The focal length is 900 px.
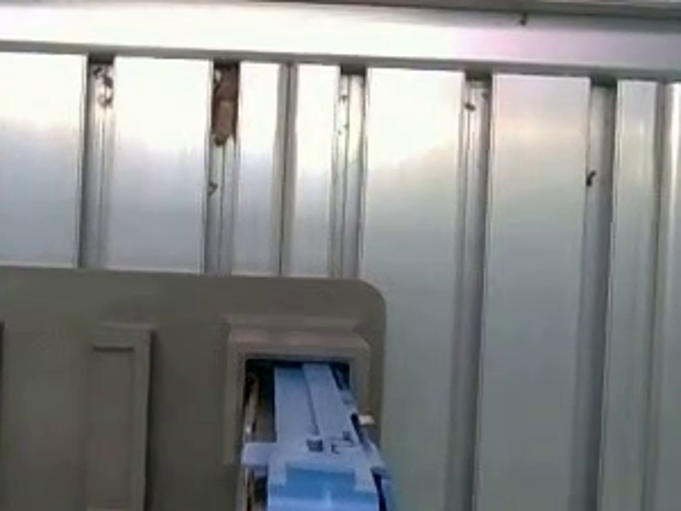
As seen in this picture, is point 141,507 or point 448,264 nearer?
point 141,507

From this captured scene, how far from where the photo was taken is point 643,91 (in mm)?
293

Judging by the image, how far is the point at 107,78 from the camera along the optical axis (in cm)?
28.4

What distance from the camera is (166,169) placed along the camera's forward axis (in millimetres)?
281

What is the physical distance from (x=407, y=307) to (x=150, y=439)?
0.09 metres

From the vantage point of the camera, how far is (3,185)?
0.907ft

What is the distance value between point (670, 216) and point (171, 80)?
164 mm

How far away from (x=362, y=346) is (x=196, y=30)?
0.366 feet

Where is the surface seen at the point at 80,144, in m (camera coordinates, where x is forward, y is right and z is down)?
(0.278, -0.082, -0.035)

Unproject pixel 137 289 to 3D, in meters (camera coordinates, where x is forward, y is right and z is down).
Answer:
(0.273, -0.062, 0.010)

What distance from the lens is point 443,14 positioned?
288 millimetres

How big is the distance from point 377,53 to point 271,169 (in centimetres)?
5.0

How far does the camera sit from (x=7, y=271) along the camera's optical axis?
27.0 cm

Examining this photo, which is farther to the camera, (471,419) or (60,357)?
(471,419)

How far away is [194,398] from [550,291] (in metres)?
0.12

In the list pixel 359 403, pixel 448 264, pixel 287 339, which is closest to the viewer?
pixel 287 339

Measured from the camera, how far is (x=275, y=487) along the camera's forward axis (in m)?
0.13

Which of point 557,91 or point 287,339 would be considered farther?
point 557,91

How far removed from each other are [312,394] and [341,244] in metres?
0.09

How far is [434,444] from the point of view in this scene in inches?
11.48

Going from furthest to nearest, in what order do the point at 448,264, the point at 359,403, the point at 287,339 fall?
the point at 448,264, the point at 359,403, the point at 287,339

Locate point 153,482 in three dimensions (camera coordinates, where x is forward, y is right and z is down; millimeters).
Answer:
(274, -57, 69)

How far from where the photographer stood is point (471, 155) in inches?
11.50
